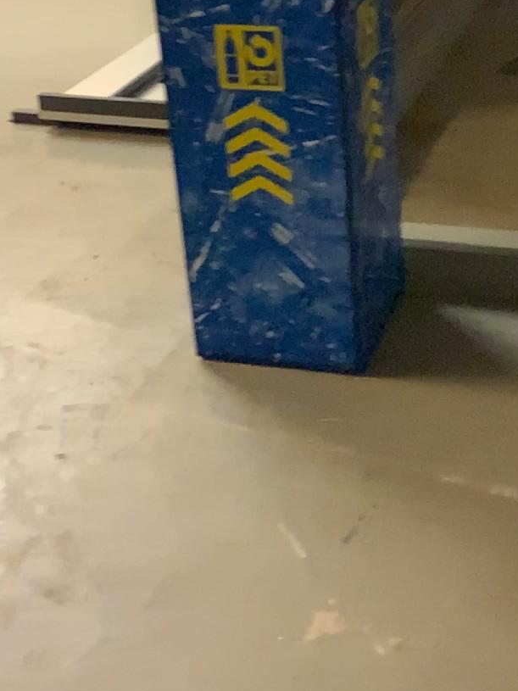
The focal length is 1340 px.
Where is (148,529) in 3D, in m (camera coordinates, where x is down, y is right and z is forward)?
(0.31, -0.19, 2.40)

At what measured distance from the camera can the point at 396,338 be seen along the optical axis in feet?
9.39

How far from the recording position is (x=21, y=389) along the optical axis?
9.23 ft

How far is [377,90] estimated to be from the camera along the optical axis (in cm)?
270

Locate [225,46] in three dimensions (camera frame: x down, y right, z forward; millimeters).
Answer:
(-549, -65, 2439)

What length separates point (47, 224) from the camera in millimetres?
3482

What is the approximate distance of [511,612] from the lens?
2135 millimetres

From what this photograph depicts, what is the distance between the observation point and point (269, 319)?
108 inches

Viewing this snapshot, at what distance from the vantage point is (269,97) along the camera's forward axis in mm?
2478

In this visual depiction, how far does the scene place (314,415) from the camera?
2663 millimetres

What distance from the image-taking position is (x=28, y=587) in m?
2.29
